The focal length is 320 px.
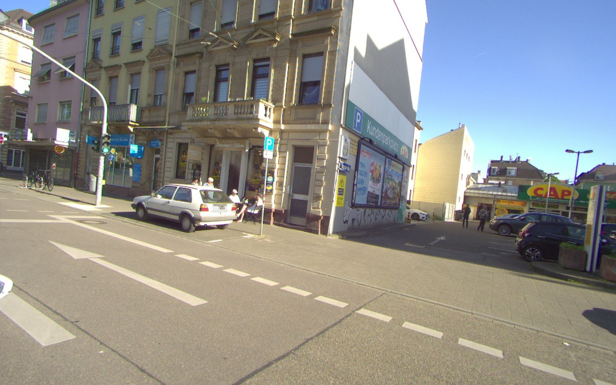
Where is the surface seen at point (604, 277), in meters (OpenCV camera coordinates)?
(7.86, 1.94, 8.42)

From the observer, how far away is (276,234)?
11341 millimetres

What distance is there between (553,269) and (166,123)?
58.9 feet

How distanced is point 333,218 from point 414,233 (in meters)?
6.47

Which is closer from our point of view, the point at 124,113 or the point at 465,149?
the point at 124,113

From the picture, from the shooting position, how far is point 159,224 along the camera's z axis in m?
10.9

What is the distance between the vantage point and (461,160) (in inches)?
1669

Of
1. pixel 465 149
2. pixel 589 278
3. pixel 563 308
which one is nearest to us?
pixel 563 308

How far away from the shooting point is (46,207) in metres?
11.9

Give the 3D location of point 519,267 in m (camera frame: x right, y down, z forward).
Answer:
(6.57, 1.98, 9.88)

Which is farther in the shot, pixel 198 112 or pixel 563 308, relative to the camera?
pixel 198 112

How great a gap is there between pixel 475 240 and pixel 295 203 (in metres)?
9.81

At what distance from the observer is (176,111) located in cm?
1692

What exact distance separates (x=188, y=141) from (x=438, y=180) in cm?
3626

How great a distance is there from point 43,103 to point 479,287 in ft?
106

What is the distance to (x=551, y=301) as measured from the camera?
6.53m

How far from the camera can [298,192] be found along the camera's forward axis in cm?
1320

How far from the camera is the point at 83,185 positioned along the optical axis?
2214cm

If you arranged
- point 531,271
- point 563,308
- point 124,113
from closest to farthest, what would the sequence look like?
point 563,308 → point 531,271 → point 124,113

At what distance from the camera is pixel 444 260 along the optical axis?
9.82 metres

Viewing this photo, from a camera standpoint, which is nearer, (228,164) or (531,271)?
(531,271)

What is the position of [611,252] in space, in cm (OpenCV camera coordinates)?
(822, 135, 860)

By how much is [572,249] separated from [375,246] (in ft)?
18.8
